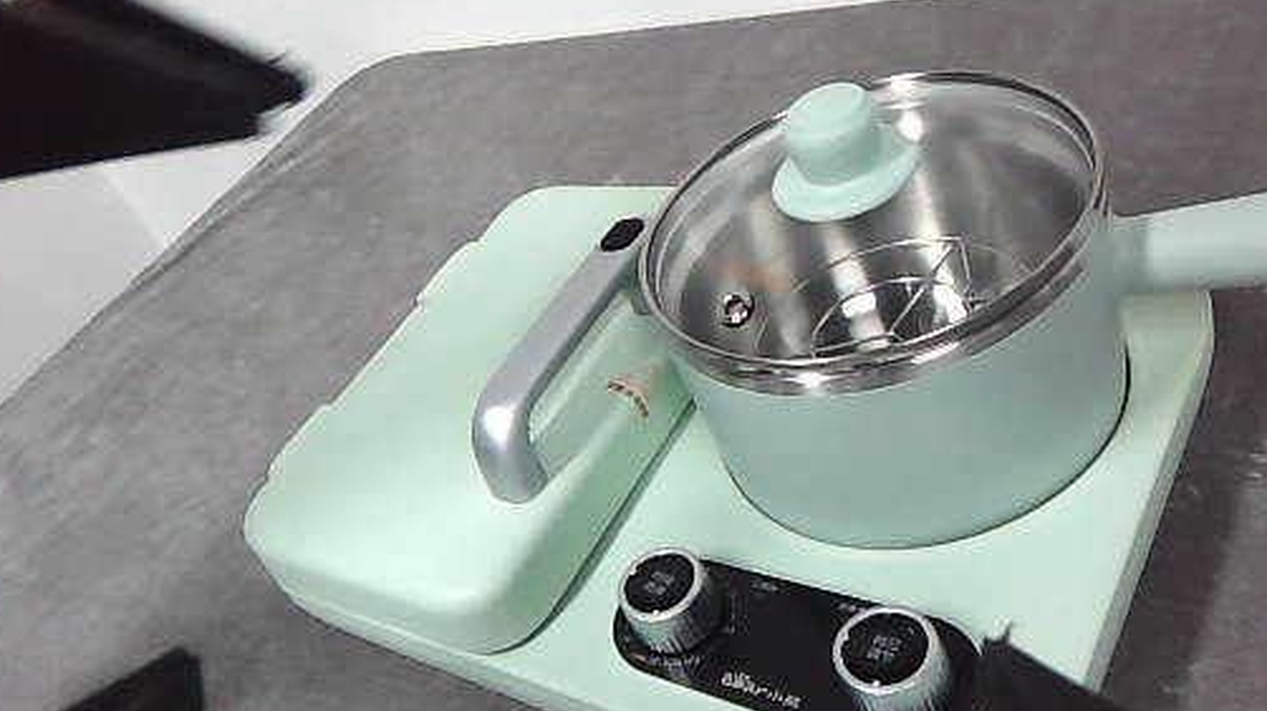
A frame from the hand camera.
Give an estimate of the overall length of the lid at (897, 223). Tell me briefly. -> 153 millimeters, roughly.
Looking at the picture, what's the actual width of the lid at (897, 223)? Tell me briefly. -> About 96 millimeters, judging by the image.
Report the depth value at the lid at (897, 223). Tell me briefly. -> I'd say 379 millimeters.
